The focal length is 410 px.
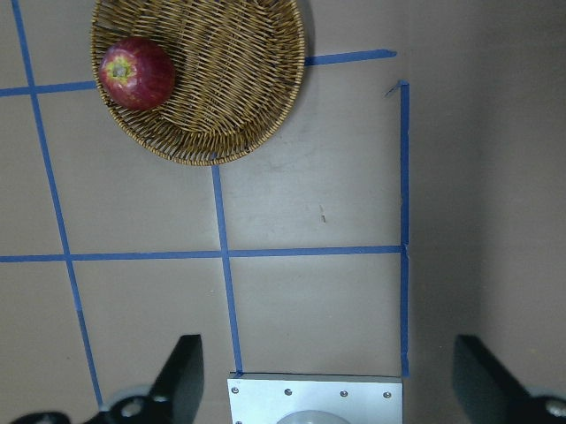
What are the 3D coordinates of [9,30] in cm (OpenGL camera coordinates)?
(-35.4, 22.9, -51.6)

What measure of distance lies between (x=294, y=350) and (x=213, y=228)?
20.7cm

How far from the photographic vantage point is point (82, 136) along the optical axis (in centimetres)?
54.4

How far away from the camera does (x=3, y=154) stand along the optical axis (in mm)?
566

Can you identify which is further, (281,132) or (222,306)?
(222,306)

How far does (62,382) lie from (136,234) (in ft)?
0.99

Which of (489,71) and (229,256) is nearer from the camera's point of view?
(489,71)

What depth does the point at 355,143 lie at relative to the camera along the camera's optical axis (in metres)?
0.50

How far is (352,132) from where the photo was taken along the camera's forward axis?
49.5 cm

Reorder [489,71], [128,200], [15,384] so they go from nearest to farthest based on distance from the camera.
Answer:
[489,71] → [128,200] → [15,384]

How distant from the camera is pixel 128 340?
2.040 feet

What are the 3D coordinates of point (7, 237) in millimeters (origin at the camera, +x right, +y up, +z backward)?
(-415, -37, -603)

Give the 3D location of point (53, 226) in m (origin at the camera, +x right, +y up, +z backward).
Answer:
(-0.338, -0.021, -0.588)

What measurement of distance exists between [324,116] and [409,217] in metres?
0.16

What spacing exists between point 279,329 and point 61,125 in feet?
1.32

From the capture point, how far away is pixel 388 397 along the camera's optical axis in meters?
0.56

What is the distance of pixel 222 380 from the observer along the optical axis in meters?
0.61

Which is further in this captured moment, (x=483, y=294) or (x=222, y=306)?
(x=222, y=306)

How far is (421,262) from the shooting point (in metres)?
0.53

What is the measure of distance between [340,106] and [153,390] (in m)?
0.43

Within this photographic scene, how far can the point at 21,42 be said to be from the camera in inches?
20.43

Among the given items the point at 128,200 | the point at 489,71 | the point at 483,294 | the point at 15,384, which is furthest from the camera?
the point at 15,384

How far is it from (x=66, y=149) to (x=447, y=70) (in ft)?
1.61
